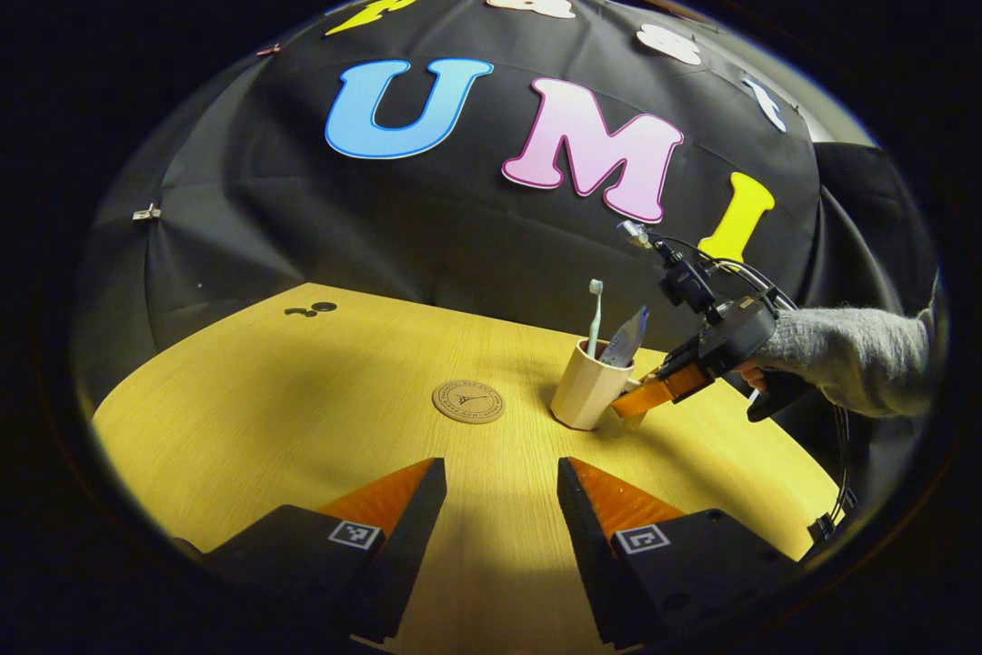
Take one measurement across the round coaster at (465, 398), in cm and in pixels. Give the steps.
True size ≈ 9.0 cm
Opposite edges: (433, 402), (503, 402)
Apparent size = 503 − 433 = 70 px
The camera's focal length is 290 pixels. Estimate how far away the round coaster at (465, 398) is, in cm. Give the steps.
Depth = focal length × true size / apparent size = 290 × 9.0 / 70 = 37.3 cm
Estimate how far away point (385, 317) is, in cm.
54.4
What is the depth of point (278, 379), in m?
0.278
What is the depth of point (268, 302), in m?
0.456
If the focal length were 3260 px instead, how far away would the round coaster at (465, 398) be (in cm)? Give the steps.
Depth = focal length × true size / apparent size = 3260 × 9.0 / 70 = 419.1 cm
